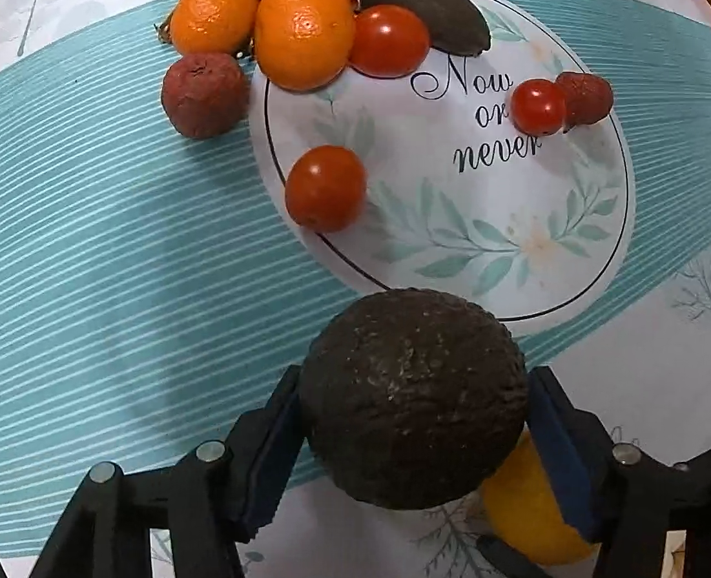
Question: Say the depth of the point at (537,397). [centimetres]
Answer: 9.4

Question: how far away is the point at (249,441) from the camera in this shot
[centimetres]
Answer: 8.5

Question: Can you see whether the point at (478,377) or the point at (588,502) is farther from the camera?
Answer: point at (478,377)

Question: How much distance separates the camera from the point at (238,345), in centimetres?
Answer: 13.0

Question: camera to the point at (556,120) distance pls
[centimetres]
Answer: 15.1

